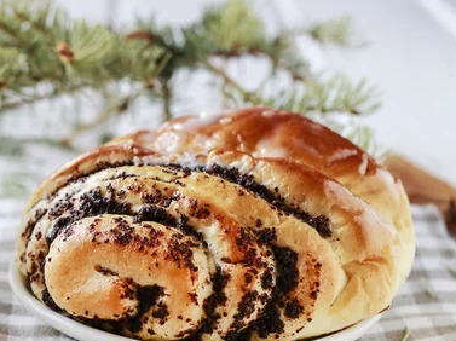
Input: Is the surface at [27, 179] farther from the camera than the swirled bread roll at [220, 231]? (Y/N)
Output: Y
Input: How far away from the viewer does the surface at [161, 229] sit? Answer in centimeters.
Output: I'd say 45.2 cm.
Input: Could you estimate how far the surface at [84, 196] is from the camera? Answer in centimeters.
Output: It's about 47.4 cm away.
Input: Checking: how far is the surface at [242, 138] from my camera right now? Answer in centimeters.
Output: Maybe 49.9 cm.
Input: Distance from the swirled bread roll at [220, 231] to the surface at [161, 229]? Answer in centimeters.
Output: About 2.1 cm, straight-line.
